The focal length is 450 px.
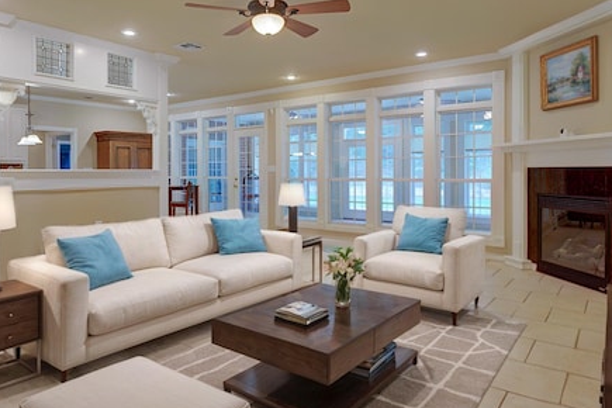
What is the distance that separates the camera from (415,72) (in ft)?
21.4

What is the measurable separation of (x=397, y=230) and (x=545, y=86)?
8.11 feet

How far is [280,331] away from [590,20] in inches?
169

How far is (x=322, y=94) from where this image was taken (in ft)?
24.4

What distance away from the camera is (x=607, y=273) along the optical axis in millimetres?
4679

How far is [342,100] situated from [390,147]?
110 cm

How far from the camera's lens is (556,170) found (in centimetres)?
519

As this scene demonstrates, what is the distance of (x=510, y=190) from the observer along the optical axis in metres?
5.90

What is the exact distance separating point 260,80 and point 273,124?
929 mm

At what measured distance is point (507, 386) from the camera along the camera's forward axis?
8.98ft

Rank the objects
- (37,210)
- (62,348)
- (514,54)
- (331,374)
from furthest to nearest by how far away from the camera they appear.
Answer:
1. (514,54)
2. (37,210)
3. (62,348)
4. (331,374)

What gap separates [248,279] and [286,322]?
3.99ft

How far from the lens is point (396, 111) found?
6845mm

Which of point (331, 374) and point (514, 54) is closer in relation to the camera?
point (331, 374)

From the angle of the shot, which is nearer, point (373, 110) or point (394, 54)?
point (394, 54)

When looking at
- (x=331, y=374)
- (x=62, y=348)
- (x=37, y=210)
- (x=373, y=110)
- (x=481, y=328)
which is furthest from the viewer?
(x=373, y=110)

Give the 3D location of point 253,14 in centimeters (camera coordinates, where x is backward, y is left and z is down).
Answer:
(-348, 42, -151)

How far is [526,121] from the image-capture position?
5.53 metres

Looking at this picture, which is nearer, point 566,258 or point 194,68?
point 566,258

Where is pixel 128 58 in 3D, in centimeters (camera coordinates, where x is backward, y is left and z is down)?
(-518, 214, -175)

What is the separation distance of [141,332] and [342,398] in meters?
1.40

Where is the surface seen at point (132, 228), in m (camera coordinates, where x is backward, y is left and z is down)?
(-3.59, 1.41, 0.20)

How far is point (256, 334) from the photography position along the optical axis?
93.2 inches
